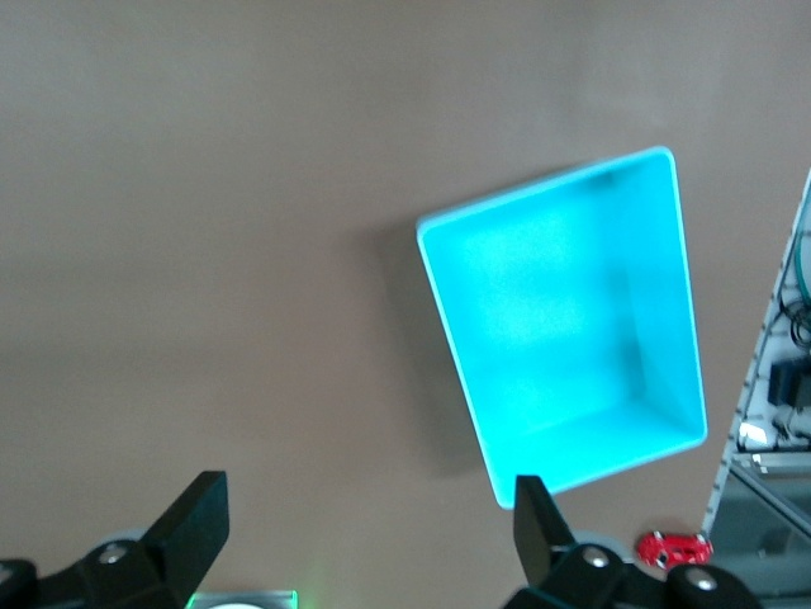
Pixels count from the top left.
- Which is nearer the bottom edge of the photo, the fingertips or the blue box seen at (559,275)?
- The fingertips.
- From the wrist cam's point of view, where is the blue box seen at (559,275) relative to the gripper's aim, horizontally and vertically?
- Right by 18.7 cm and up by 4.9 cm.
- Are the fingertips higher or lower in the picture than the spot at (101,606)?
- Higher.
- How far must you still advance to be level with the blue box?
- 40.6 cm.
